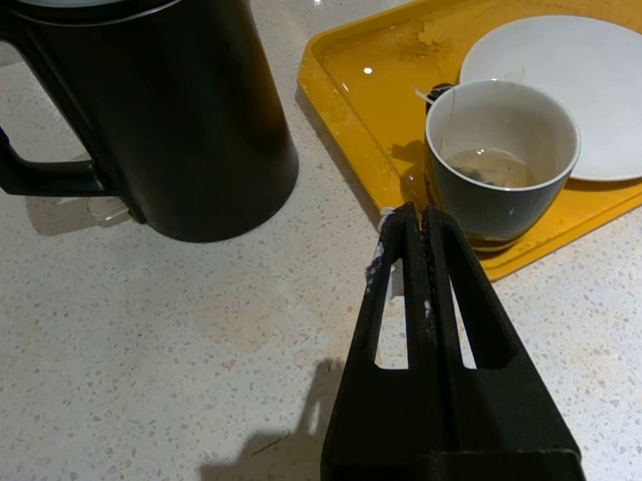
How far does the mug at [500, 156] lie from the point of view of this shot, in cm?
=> It's 33.2 centimeters away.
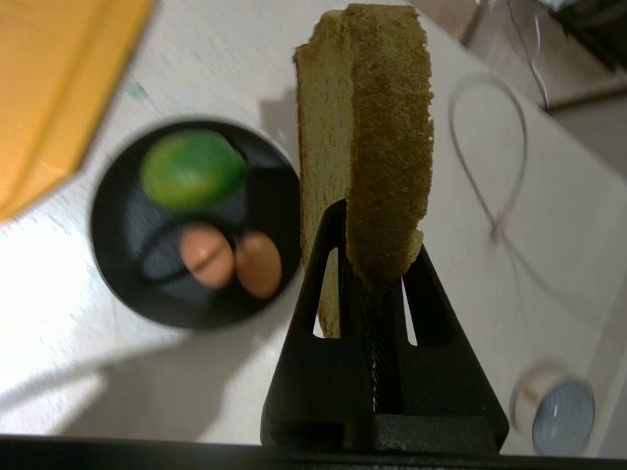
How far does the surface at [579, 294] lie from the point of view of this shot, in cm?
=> It's 61.1 centimeters away.
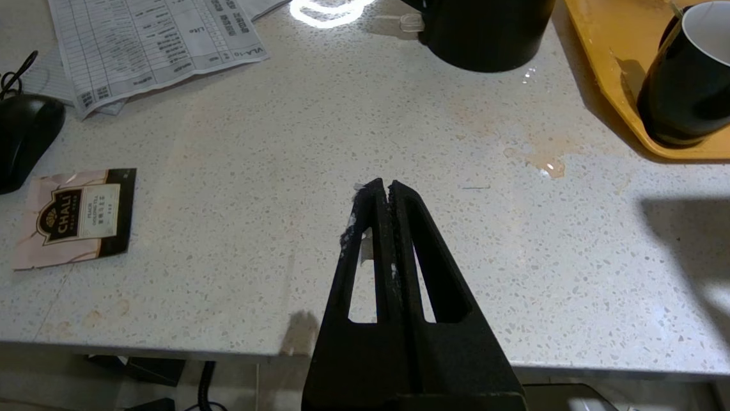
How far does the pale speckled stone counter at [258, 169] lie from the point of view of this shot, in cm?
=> It's 38.4 centimeters away.
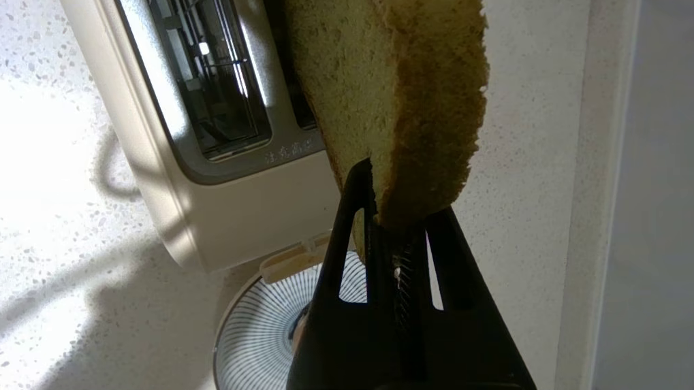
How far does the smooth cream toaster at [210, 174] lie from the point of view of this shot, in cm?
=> It's 16.9 centimeters away.
